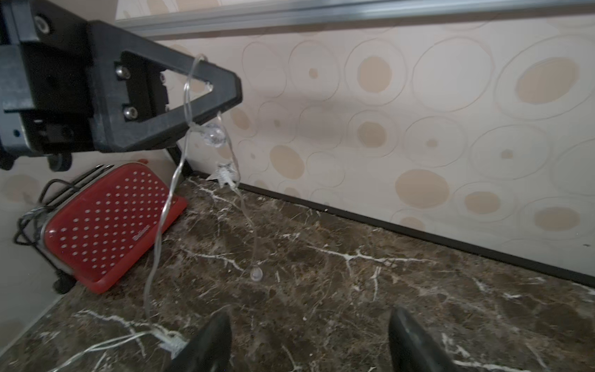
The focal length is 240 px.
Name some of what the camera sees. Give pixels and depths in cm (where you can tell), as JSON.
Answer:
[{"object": "toaster", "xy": [112, 223], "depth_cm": 55.8}, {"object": "string light", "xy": [214, 135]}, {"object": "bench", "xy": [375, 269], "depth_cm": 48.9}]

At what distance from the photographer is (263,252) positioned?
56.9cm

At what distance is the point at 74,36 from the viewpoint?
128mm

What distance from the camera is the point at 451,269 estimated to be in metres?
0.460

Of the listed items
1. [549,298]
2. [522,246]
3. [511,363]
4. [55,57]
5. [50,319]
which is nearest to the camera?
[55,57]

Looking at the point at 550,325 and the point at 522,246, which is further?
the point at 522,246

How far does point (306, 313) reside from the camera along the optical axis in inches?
18.02

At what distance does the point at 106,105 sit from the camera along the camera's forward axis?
14.2 centimetres

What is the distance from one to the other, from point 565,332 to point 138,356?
750 mm

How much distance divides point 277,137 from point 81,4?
0.450 meters

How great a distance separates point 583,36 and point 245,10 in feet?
1.463

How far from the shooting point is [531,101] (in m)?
0.312

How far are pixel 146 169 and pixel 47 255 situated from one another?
10.80 inches

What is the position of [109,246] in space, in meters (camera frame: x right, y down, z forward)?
(-0.426, 0.129, 0.558)

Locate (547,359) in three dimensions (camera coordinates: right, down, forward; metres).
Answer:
(0.387, 0.251, 0.342)

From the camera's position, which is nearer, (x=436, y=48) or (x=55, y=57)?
(x=55, y=57)

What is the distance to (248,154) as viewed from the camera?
69.2 cm

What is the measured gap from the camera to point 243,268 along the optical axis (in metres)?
0.549
